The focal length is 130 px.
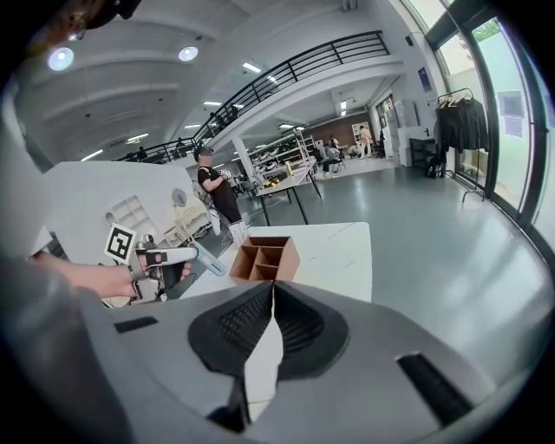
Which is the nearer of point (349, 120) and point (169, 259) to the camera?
point (169, 259)

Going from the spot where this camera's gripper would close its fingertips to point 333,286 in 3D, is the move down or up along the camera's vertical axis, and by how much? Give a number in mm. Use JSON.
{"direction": "down", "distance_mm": 136}

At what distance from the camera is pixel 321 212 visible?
237.4cm

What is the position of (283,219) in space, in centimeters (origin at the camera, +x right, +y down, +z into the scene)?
(12.9, 1.0, 256.3)

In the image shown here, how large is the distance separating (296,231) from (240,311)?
1.920 ft

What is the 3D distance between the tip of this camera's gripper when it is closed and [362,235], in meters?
0.471

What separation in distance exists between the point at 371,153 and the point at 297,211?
5018 millimetres

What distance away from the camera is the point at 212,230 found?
3.625 m

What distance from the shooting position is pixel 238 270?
459 millimetres

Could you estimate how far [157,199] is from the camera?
2836 millimetres

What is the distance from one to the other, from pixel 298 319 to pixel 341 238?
1.519 feet

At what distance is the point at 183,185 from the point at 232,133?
2.424 m

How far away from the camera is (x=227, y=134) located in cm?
411.8

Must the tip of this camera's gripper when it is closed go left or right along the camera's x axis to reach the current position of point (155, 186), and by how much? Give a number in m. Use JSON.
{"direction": "left", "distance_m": 3.330}

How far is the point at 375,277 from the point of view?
101.4 cm

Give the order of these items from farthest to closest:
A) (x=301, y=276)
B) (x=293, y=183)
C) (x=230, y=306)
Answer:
(x=293, y=183) → (x=301, y=276) → (x=230, y=306)

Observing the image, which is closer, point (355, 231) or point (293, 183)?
point (355, 231)

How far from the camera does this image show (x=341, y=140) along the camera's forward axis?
198.44 inches

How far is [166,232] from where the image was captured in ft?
9.525

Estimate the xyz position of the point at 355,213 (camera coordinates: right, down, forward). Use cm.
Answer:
(126.4, -8.9, 190.5)

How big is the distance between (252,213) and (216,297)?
11.505ft

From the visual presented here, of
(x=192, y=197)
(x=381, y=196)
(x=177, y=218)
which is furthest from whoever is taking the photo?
(x=192, y=197)

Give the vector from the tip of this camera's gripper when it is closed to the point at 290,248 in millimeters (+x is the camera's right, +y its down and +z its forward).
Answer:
(52, 39, 301)

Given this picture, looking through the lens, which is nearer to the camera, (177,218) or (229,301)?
(229,301)

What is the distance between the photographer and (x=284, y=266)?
366 millimetres

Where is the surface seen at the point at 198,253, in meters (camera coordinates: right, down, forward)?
(-0.171, 0.075, 0.257)

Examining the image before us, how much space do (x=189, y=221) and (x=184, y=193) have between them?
37.18 inches
